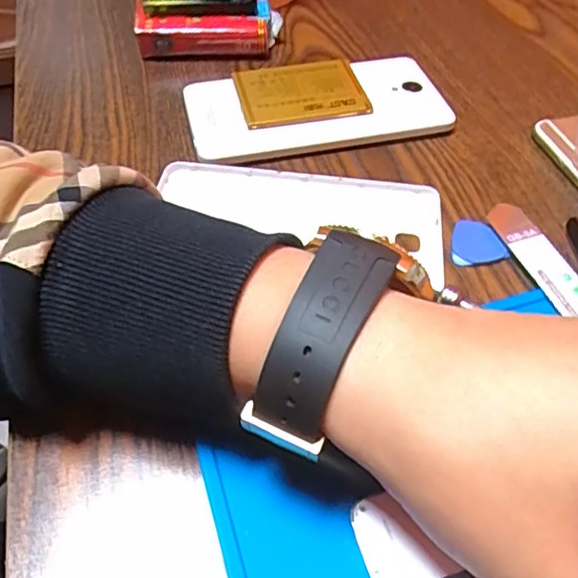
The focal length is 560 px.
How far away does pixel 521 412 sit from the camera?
133 mm

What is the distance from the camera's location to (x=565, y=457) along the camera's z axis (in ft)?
0.424

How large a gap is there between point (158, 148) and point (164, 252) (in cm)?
14.3

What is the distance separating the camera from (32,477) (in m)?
0.201

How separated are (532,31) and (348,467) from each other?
0.359 metres

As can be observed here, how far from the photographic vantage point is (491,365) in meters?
0.140

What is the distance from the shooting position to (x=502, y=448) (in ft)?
0.432

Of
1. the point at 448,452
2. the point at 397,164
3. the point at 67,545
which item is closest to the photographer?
the point at 448,452

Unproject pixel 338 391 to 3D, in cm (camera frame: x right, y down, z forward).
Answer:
(1.3, 2.7, 15.0)

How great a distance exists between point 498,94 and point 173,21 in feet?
0.708

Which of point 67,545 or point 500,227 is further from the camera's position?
point 500,227

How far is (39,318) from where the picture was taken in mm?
174

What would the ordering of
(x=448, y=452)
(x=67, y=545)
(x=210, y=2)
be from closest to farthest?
(x=448, y=452), (x=67, y=545), (x=210, y=2)

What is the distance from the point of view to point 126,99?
0.342 metres

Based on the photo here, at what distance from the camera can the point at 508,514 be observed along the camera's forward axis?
13.1 centimetres

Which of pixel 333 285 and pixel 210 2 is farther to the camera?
pixel 210 2

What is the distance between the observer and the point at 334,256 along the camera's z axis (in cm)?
16.6

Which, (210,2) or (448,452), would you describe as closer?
(448,452)

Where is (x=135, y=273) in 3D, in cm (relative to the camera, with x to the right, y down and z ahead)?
(-5.1, -0.5, 18.8)

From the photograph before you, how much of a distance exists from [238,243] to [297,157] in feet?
0.450

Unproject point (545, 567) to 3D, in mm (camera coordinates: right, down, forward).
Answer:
(60, 65, 131)

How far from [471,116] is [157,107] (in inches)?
7.50

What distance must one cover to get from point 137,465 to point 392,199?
179 mm
